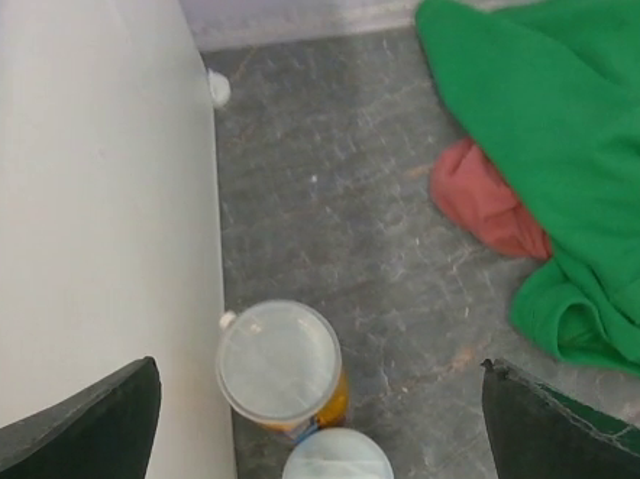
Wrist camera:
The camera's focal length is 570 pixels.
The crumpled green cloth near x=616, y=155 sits 33.7 centimetres from the gripper's fingertips.
